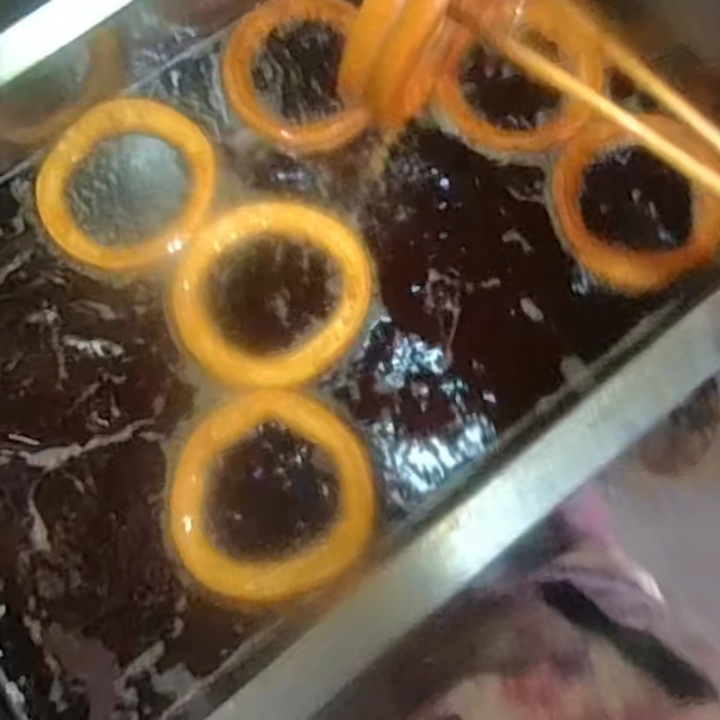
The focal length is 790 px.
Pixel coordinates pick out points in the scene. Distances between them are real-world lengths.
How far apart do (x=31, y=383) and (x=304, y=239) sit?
0.853 feet

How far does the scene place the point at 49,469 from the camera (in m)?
0.665

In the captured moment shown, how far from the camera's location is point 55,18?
661 millimetres

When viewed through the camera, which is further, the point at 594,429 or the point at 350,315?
the point at 350,315

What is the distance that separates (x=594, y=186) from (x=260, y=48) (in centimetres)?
33.8

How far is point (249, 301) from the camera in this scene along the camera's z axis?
67.1 centimetres

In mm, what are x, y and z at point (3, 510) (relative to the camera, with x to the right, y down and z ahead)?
(-285, 117, 657)

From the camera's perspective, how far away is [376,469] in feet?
2.128

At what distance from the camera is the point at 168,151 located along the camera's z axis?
2.309 ft

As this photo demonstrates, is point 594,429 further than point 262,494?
No

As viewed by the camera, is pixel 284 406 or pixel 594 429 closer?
pixel 594 429

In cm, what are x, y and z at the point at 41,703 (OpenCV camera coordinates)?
(-23.7, 25.1, 62.9)

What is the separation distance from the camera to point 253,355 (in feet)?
2.164

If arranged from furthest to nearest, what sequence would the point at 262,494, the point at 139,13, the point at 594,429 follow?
the point at 139,13
the point at 262,494
the point at 594,429

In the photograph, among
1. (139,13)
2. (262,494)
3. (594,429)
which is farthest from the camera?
(139,13)

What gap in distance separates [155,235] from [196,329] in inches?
3.89

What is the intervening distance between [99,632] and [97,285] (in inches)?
10.91

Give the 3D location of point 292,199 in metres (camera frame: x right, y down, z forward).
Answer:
(-0.060, -0.146, 0.696)

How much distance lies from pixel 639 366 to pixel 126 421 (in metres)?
0.409

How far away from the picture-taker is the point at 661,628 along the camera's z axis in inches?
22.73

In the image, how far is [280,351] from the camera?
2.171 ft

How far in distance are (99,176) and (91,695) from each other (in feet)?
1.384

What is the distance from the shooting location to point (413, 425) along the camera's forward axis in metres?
0.657
